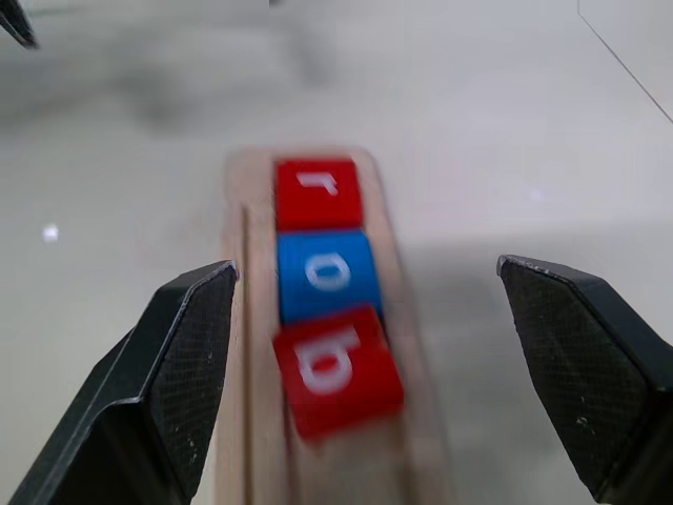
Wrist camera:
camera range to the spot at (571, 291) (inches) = 2.9
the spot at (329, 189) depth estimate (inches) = 6.4
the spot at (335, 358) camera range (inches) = 4.7
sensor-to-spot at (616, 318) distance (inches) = 2.6
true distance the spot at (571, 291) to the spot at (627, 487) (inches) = 1.2
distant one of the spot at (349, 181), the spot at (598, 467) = spot at (349, 181)
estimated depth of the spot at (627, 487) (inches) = 2.4
